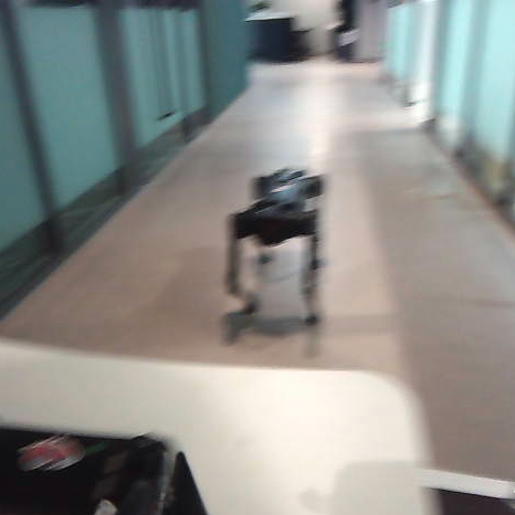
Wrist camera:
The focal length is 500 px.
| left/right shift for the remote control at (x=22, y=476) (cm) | 15.8 to the left |
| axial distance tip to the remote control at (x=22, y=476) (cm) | 20.2 |
